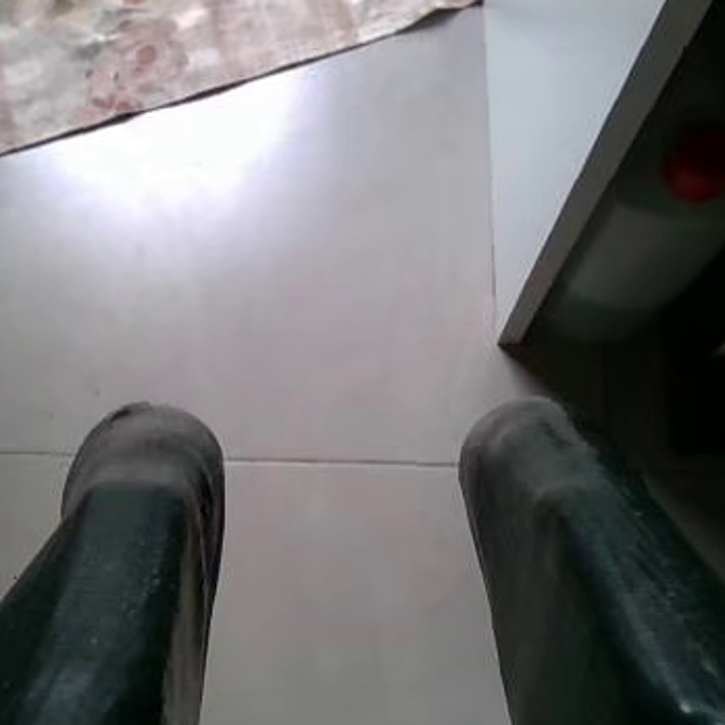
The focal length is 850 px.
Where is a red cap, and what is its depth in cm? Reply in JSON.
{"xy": [707, 153], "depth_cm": 46.0}
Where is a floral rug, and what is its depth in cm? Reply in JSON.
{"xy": [3, 32], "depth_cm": 83.4}
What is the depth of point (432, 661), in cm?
64.7
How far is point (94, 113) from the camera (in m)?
0.803
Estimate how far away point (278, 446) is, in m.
0.703
